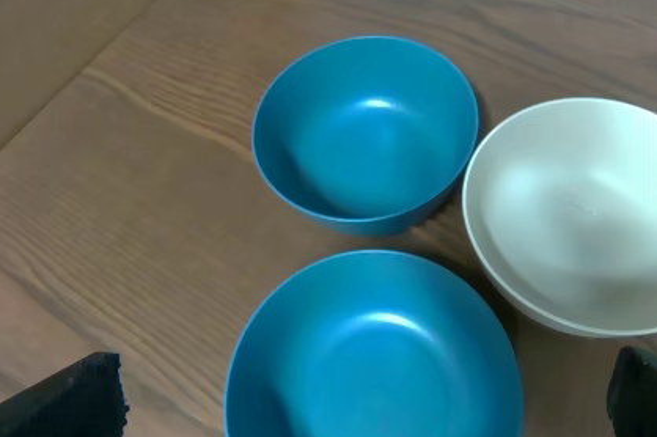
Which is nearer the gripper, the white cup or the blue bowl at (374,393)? blue bowl
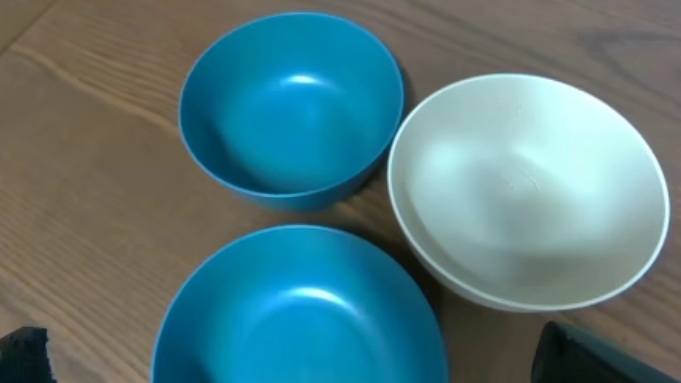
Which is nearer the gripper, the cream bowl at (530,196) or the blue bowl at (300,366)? blue bowl
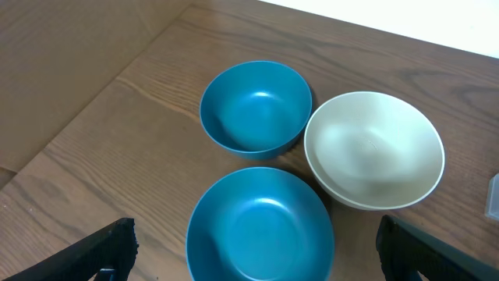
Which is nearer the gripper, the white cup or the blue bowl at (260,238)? blue bowl
